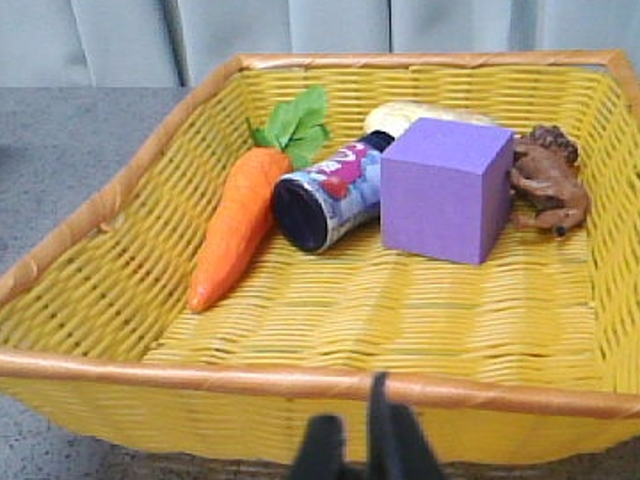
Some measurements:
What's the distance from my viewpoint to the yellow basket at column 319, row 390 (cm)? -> 29.4 cm
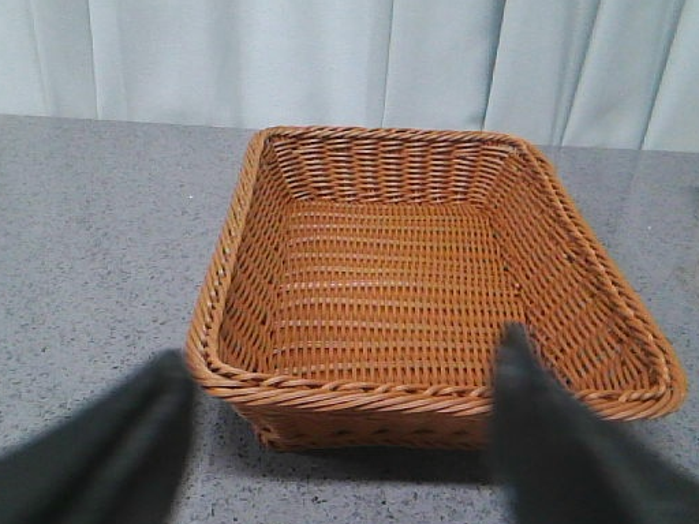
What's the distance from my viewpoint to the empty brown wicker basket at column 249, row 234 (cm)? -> 44.2 cm
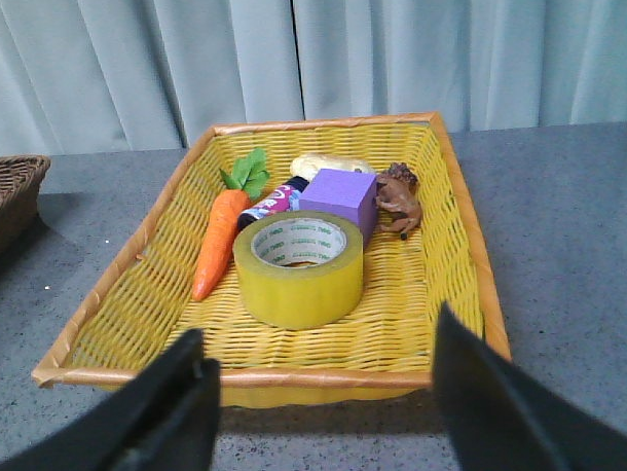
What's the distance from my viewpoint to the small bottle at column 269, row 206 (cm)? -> 50.1 cm
